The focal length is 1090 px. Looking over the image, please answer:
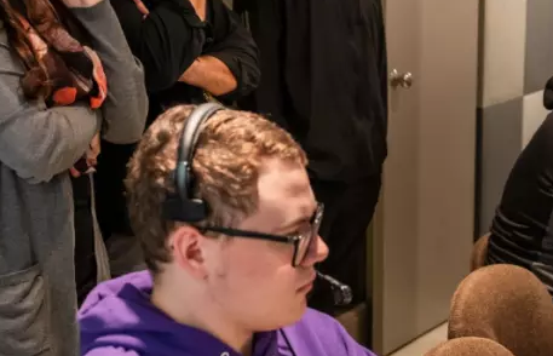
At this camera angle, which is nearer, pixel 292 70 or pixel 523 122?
pixel 292 70

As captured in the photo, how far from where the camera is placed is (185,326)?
4.40 ft

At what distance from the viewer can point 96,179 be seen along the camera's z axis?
2421mm

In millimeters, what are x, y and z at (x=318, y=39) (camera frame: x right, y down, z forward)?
(125, -410, 3214)

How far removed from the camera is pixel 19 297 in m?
1.89

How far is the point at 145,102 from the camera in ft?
6.90

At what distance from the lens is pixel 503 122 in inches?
208

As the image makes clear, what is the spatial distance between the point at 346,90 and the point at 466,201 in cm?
153

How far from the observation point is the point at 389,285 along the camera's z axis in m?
4.19

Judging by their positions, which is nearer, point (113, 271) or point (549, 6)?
point (113, 271)

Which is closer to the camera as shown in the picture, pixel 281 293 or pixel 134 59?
pixel 281 293

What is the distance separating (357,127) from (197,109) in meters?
2.01

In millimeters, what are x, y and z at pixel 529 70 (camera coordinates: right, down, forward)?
(1334, -569, 5809)

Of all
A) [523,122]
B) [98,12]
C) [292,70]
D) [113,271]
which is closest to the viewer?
[98,12]

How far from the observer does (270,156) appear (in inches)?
52.5

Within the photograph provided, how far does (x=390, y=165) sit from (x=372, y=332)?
2.09 feet

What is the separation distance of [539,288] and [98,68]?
1032 millimetres

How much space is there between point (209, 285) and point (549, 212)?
155 cm

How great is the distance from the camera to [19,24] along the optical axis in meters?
1.88

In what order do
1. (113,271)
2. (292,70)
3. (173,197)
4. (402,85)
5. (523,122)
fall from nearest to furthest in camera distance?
(173,197)
(113,271)
(292,70)
(402,85)
(523,122)

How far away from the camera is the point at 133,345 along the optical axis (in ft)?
4.33

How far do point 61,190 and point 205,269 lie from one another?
0.71 metres

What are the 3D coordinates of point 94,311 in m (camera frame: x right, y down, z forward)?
(-0.23, 0.17, 1.36)
